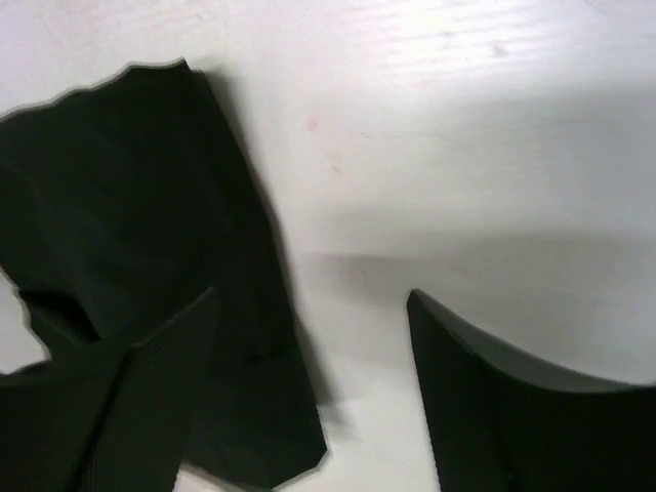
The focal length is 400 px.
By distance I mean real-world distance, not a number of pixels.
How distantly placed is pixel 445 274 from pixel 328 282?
60mm

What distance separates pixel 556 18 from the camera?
11.3 cm

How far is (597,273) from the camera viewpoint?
0.14m

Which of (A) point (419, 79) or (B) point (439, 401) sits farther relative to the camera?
(A) point (419, 79)

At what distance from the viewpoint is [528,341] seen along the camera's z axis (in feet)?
0.54

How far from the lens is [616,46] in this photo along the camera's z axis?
0.11 m

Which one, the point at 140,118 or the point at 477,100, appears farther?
the point at 140,118

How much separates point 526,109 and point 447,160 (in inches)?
1.19

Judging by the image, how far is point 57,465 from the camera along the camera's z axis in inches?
2.55

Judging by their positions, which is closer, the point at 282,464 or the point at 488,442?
the point at 488,442

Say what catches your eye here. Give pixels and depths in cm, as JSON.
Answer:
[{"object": "trousers", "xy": [123, 205], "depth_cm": 17.7}]

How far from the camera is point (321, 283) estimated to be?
0.21 m

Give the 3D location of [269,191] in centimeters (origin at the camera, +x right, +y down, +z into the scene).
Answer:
(-2.9, -3.0, 19.5)

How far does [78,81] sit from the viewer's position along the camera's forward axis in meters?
0.23

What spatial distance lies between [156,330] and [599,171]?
0.14 metres

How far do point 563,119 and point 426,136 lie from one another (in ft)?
0.14

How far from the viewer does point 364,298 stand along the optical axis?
196 mm

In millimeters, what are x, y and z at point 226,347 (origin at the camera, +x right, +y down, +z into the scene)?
(-52, 49, 204)
